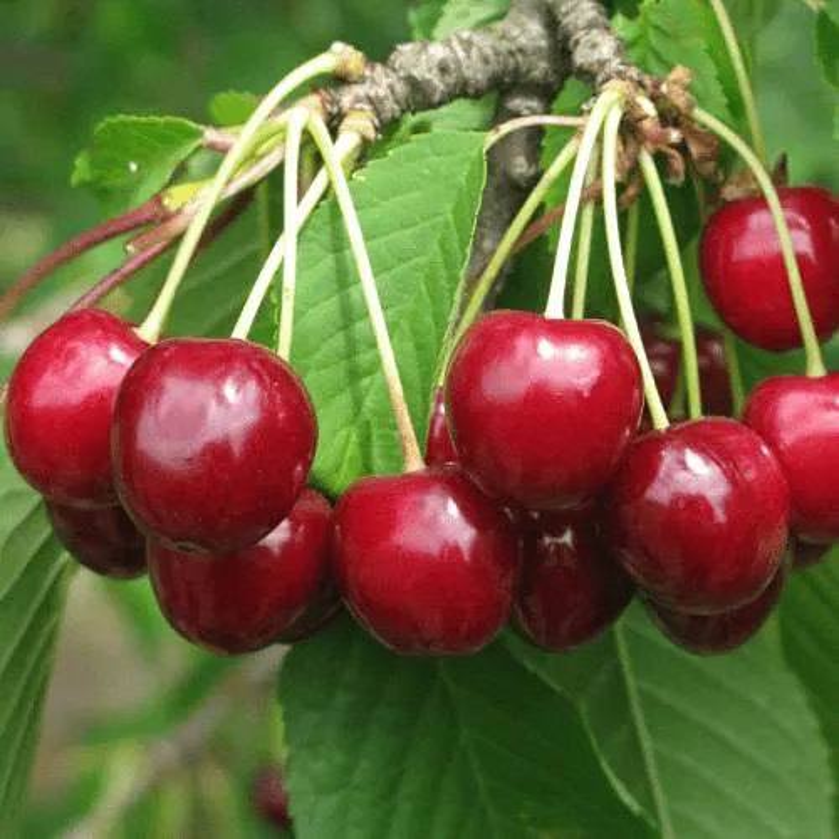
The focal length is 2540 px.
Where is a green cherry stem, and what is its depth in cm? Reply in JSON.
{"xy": [369, 292], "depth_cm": 28.8}
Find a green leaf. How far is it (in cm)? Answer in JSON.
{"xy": [410, 292], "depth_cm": 29.7}
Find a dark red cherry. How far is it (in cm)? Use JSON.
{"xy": [212, 443], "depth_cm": 26.6}
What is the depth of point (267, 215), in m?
0.345
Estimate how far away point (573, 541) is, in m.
0.291
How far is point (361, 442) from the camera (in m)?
0.292
